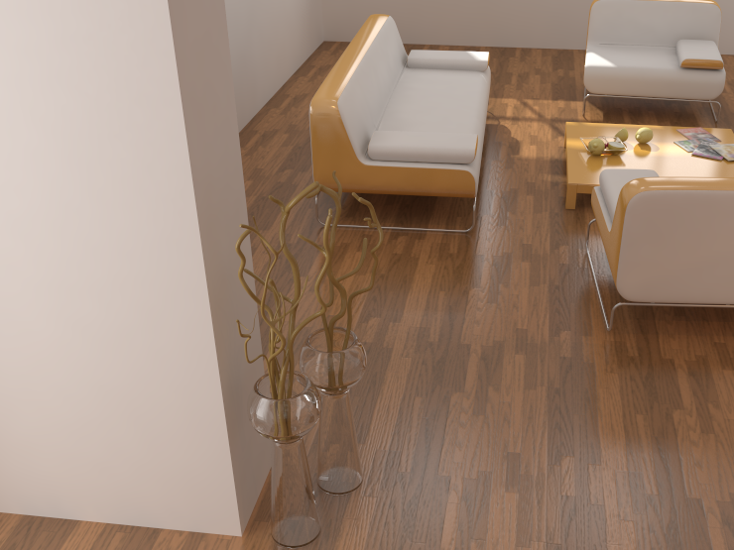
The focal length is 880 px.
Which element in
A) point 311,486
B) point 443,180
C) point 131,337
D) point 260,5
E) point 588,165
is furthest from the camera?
point 260,5

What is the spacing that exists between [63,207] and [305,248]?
2.18 m

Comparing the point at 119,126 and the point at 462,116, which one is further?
the point at 462,116

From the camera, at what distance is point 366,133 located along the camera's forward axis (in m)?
4.57

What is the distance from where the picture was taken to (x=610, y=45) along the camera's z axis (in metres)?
6.25

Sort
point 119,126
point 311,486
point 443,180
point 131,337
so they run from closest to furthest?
point 119,126 < point 131,337 < point 311,486 < point 443,180

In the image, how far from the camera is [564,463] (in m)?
2.88

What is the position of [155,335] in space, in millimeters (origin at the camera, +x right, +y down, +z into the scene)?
(-554, 160, 2342)

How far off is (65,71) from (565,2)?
6.16 metres

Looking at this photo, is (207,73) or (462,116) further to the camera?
(462,116)

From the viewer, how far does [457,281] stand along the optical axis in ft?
13.1

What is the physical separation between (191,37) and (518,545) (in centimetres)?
167

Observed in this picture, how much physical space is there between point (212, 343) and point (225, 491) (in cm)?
51

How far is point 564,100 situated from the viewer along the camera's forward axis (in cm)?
633

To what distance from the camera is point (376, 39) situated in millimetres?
5338

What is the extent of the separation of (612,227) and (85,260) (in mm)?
2120

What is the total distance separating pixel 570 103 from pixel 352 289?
305cm

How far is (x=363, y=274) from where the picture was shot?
4090mm

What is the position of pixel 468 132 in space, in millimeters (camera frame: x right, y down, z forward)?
(546, -765, 4712)

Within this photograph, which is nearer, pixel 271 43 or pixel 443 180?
pixel 443 180

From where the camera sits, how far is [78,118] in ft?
6.83

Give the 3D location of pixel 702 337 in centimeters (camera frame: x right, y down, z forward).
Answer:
(137, 26, 352)

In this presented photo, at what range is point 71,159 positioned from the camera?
2135 mm
